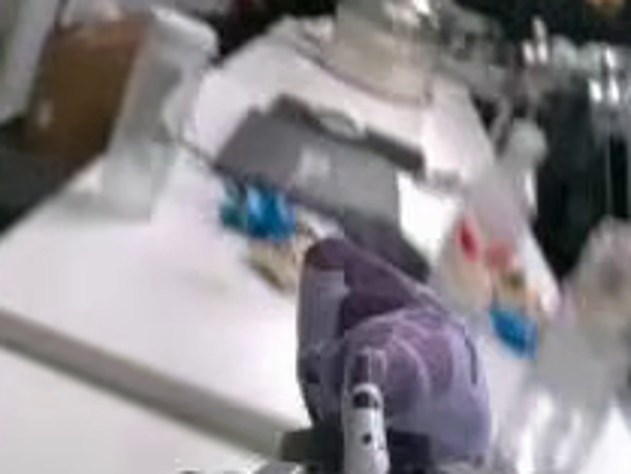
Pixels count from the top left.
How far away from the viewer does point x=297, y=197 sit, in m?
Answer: 1.21 meters
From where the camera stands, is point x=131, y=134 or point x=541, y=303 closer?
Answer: point x=131, y=134
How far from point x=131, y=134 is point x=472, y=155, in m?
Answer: 1.18 meters
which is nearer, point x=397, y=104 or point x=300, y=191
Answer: point x=300, y=191
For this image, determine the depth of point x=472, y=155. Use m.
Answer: 2.02 meters
